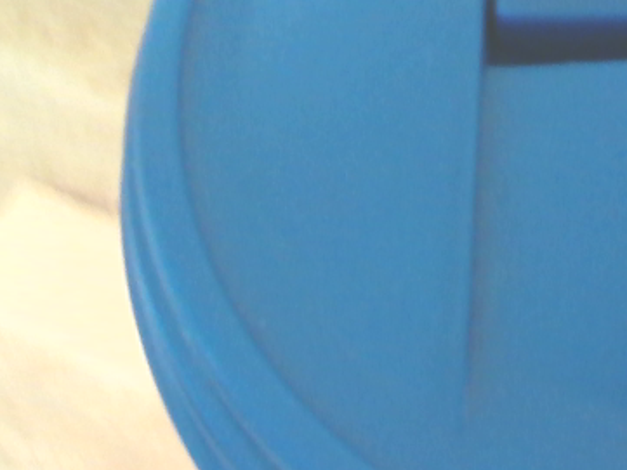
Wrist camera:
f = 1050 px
Out of the point at (25,430) and the point at (11,61), which is closer in?
[a] the point at (11,61) [b] the point at (25,430)
-> b
How far from the camera would you say the point at (39,392) is?
[a] 41.6 centimeters [b] 24.9 centimeters
-> a
Measure the straight-line distance from the point at (11,61) to the point at (73,63).
-> 3.1 centimeters
